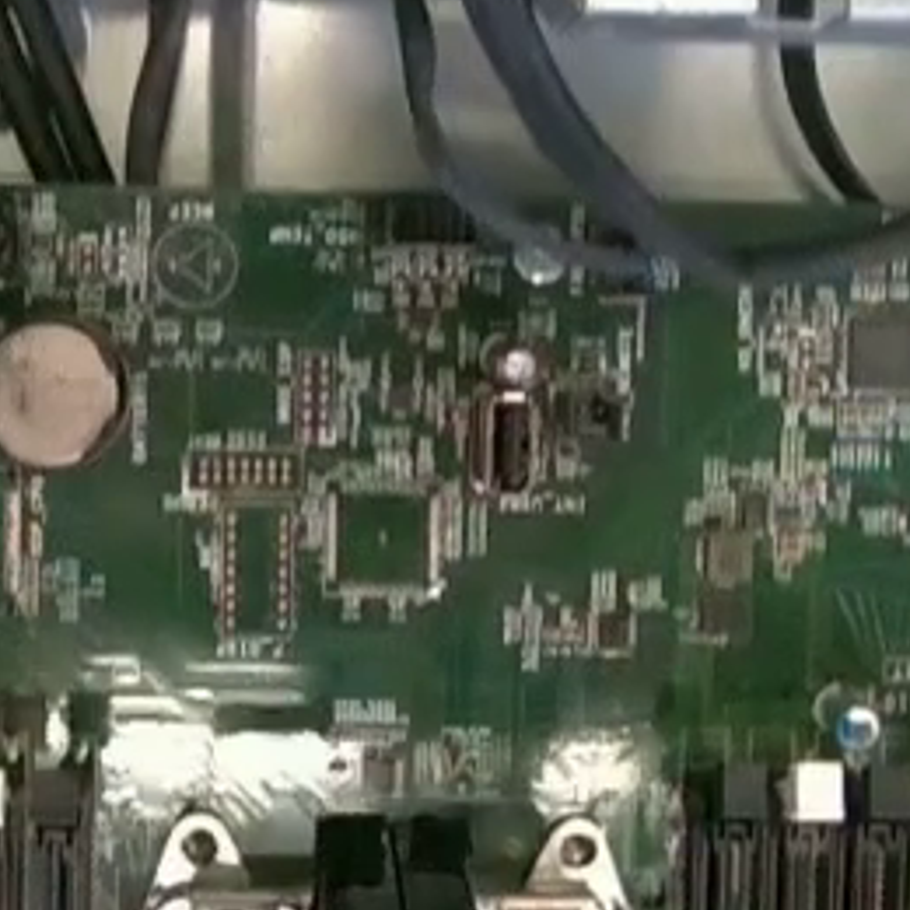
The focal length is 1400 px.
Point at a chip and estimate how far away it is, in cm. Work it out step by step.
Pixel: (890, 330)
Opposite edges: (885, 306), (885, 393)
Size in pixels = 393 - 306 = 87 px
Physical size ≈ 1.3 cm
Depth = focal length * physical size / size in pixels = 1400 * 1.3 / 87 = 20.9 cm
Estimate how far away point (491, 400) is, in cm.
19.5
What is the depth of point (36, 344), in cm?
19.7
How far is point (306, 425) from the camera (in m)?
0.20
